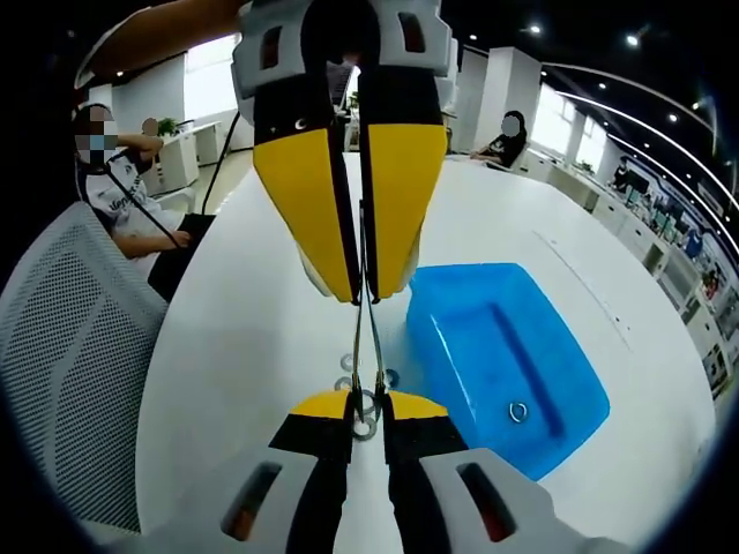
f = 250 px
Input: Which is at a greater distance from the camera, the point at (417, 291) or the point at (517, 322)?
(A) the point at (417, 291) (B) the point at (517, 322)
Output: B
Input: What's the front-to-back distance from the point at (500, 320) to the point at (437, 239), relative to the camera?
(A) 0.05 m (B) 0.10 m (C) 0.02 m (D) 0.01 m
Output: B
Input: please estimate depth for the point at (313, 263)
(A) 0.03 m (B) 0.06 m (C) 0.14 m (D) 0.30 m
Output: B
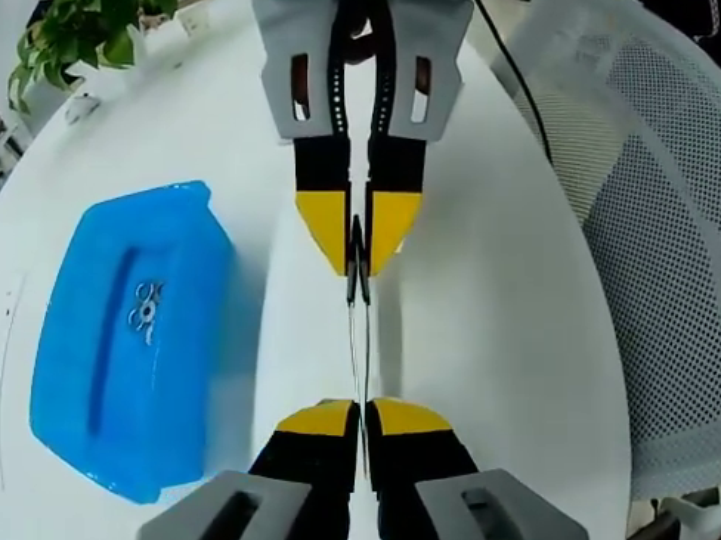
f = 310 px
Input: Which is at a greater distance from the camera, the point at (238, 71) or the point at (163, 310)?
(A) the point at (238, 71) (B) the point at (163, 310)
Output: A
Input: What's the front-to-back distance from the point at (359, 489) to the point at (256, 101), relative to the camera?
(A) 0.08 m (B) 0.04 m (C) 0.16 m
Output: C
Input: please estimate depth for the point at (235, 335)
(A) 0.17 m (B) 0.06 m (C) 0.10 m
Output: A
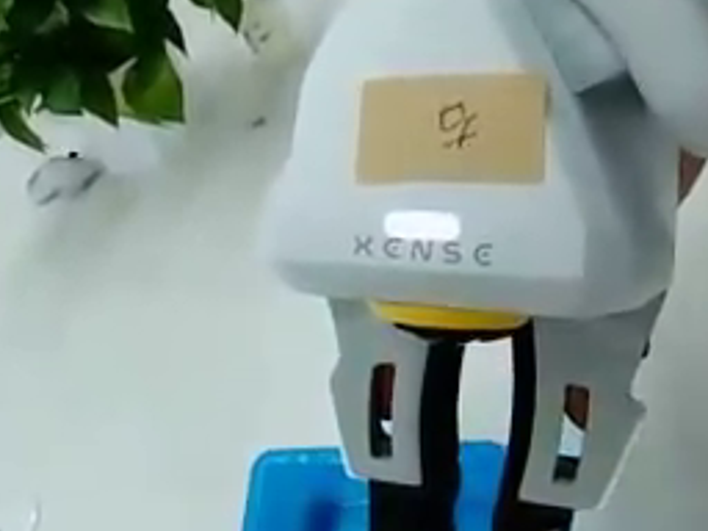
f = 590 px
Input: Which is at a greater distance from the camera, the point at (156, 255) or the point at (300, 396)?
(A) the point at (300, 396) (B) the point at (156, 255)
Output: B
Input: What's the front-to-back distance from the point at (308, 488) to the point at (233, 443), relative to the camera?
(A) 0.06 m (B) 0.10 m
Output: A
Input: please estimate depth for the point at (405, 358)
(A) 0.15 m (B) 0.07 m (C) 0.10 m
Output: A
